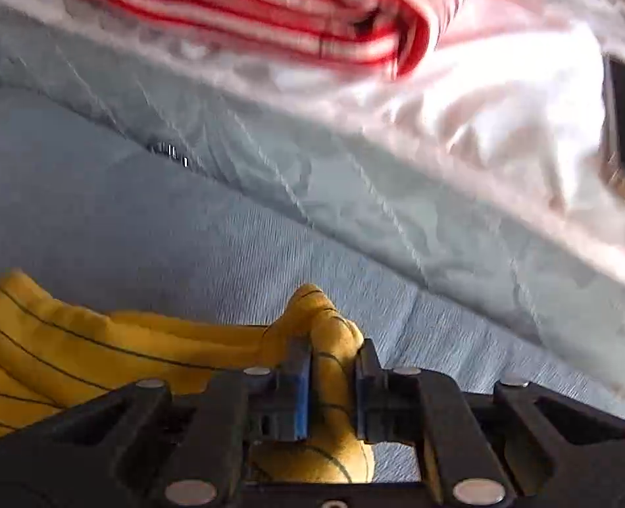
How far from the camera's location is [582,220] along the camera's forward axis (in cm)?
16.4

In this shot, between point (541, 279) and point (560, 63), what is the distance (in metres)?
0.118

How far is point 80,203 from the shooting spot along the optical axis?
0.259 m

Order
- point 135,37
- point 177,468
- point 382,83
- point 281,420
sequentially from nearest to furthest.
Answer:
point 177,468, point 281,420, point 382,83, point 135,37

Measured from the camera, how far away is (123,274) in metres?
0.232

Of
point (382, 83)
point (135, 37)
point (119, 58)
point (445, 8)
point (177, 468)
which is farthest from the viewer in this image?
point (119, 58)

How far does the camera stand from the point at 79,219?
0.824 feet

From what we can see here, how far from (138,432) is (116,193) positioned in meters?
0.226

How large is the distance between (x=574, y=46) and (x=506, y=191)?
9.2cm

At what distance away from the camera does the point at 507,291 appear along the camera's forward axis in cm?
26.4

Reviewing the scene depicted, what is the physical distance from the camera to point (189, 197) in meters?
0.274

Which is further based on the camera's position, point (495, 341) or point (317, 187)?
point (317, 187)

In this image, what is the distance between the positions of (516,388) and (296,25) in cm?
14.7

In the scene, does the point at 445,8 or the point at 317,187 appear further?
the point at 317,187

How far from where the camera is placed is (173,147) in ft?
1.023

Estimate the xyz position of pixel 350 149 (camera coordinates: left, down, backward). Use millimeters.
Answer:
(-20, -55, -249)

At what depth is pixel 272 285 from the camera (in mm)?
241

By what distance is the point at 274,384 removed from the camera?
3.75 inches

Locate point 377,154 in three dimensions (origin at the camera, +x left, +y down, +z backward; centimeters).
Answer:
(-3.3, -5.1, -24.4)

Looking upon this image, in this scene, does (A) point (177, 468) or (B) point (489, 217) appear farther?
(B) point (489, 217)

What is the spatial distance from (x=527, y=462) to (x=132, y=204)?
0.812ft

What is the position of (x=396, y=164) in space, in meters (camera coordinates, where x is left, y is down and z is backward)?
(-0.043, -0.046, -0.243)

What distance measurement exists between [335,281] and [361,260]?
23 millimetres
